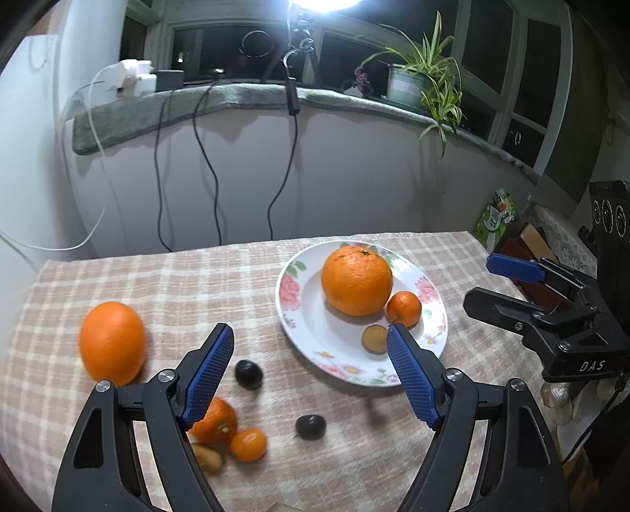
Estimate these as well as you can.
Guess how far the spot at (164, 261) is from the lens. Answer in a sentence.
The distance from the camera to the spot at (164, 261) is 26.6 centimetres.
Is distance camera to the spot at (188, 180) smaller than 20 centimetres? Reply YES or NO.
NO
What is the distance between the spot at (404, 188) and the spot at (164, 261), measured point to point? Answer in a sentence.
Measured point to point, the spot at (404, 188) and the spot at (164, 261) are 54.4 centimetres apart.
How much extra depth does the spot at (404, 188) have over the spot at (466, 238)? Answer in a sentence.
The spot at (404, 188) is more remote from the camera than the spot at (466, 238) by 13.4 centimetres.
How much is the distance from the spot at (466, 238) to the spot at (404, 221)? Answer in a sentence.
Measured in 3D, the distance from the spot at (466, 238) to the spot at (404, 221) is 23.2 centimetres.
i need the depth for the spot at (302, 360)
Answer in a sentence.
The image puts the spot at (302, 360) at a depth of 20.9 centimetres.
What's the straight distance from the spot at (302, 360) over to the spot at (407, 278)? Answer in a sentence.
Measured point to point, the spot at (302, 360) and the spot at (407, 278) are 15.8 centimetres apart.
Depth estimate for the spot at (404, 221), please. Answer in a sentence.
Seen from the camera, the spot at (404, 221) lies at a depth of 63.8 centimetres.
